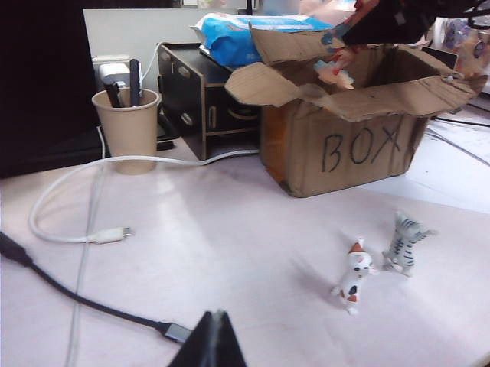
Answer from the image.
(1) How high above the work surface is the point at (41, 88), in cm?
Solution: 11.7
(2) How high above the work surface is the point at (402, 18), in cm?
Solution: 19.9
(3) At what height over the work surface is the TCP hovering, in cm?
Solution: 15.1
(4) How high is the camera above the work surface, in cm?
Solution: 23.4
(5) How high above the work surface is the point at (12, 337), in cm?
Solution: 0.0
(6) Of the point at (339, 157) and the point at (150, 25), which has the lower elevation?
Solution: point at (339, 157)
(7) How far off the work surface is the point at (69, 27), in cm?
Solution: 17.0
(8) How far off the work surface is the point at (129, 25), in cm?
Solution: 14.0
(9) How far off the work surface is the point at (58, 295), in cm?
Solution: 0.0
